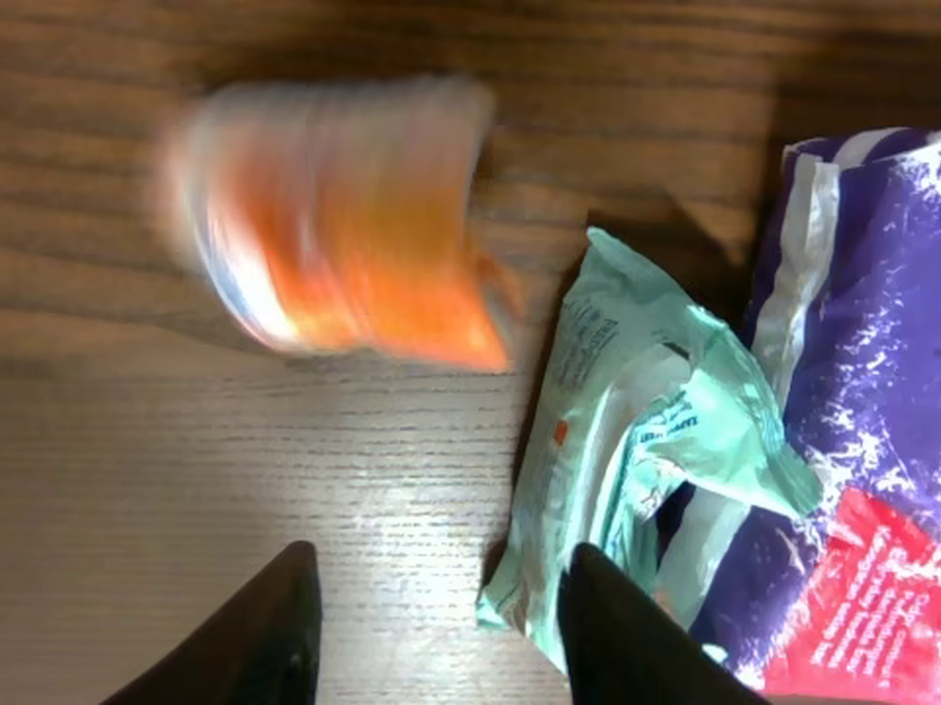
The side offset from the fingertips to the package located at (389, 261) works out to 11 mm left.
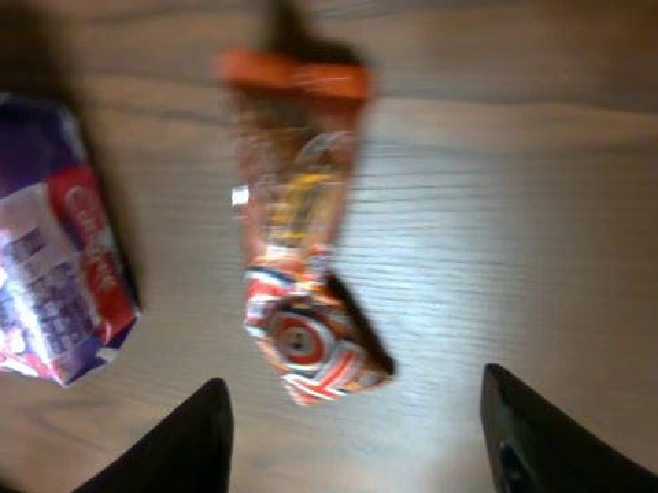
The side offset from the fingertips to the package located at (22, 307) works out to 129 mm left.
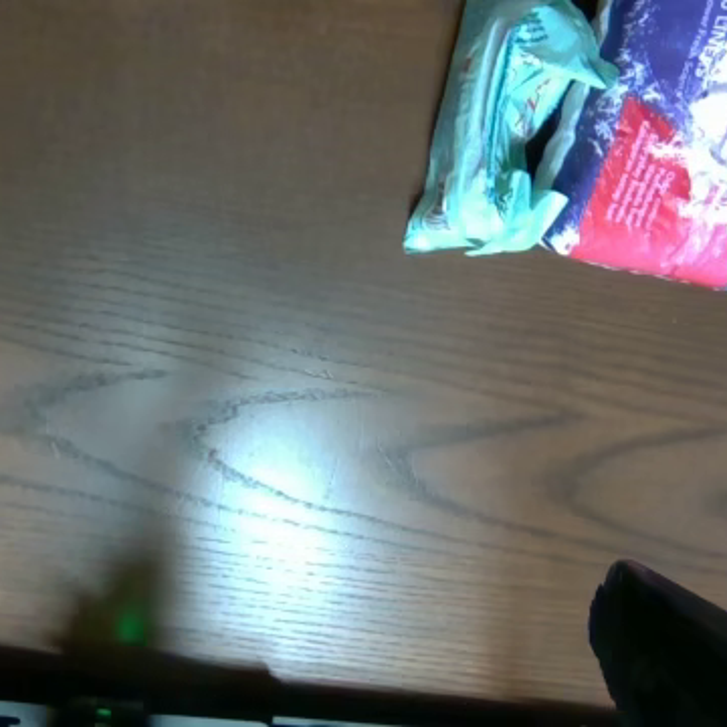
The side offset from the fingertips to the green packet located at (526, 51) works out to 95 mm right.
